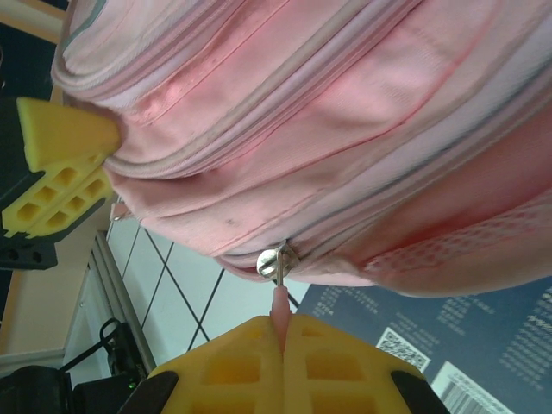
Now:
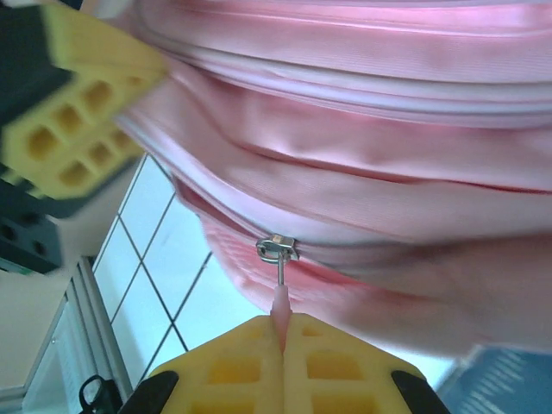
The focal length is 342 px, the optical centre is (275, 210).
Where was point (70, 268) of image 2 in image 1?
[89, 242]
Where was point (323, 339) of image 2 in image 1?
on the gripper
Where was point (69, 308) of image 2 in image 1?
[91, 275]
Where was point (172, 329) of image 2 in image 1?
[165, 270]
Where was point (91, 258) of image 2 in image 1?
[105, 232]
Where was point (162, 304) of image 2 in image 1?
[158, 253]
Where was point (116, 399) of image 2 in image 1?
[129, 337]
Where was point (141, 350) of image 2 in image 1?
[144, 294]
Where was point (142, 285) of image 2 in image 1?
[143, 242]
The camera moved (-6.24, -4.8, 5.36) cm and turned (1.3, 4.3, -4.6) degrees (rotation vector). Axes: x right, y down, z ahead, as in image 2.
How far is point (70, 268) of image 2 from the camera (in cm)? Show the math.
Same point in image 1: (89, 242)
Lens distortion: small
With the camera's turn undone = (89, 242) rotated by (-1.3, -4.3, 4.6) degrees = (51, 235)
Shift in y = 235 − 268 = -33 px
Pixels from centre = 235 − 210 = 25 px
Depth = (focal length × move down − pixels from centre × move ahead) / shift = (342 × (-4.8) − 25 × 5.36) / (-33) = (-1641.6 − 134) / (-33) = -1775.6 / (-33) = 53.8 cm
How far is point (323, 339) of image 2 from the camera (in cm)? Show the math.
Same point in image 1: it moves with the camera, so can't triangulate
Depth ≈ 7.6 cm
